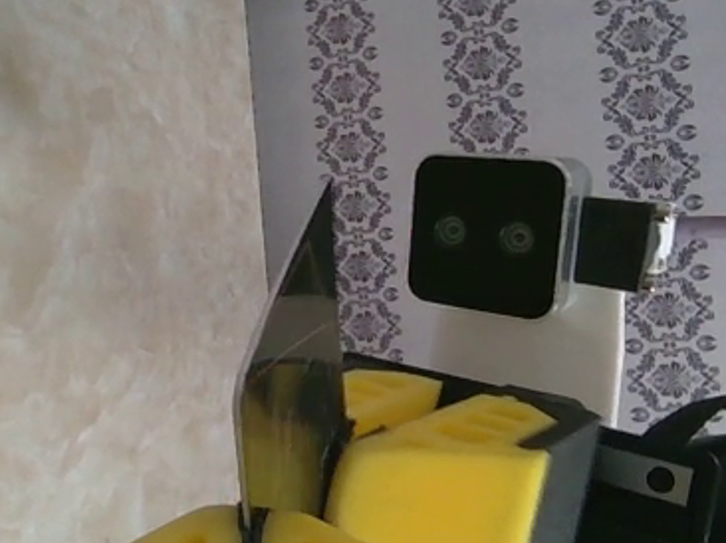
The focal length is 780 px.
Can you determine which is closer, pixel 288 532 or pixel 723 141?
pixel 288 532

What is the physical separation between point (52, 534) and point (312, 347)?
367 mm

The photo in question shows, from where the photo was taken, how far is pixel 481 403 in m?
0.176

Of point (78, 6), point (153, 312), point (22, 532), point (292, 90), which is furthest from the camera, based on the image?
point (292, 90)

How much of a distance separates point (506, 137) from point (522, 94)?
41 millimetres

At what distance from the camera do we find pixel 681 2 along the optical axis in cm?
69.8

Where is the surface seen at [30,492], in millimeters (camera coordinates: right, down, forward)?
(-177, 119, 397)

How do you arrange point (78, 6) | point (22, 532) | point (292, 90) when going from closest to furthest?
point (22, 532)
point (78, 6)
point (292, 90)

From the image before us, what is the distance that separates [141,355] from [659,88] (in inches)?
19.28

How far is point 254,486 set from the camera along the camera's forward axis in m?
0.090

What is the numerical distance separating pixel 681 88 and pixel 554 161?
1.826 ft

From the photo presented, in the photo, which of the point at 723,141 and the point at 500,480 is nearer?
the point at 500,480

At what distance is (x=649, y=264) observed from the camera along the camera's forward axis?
197 millimetres

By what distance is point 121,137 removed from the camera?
20.06 inches

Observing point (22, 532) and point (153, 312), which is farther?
point (153, 312)

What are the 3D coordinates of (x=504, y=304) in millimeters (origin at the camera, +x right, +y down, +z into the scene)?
(36, 8, 208)

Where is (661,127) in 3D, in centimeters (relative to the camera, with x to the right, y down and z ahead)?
(25.0, -12.2, 70.2)

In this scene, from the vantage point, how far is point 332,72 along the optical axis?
2.567 ft

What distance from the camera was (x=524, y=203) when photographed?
0.205 meters

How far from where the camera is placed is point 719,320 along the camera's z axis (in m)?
0.690

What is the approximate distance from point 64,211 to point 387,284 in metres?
0.380

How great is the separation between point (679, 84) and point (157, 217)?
453 mm

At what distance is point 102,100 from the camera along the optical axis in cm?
49.1
